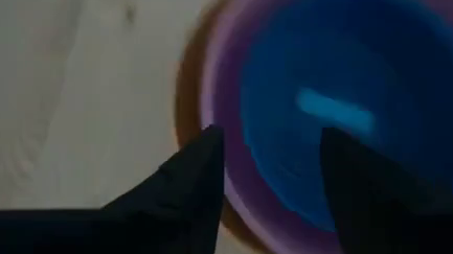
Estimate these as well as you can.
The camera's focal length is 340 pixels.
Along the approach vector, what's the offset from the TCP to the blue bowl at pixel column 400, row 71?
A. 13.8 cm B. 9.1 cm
B. 9.1 cm
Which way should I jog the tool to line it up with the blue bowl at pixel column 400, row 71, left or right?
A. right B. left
A. right
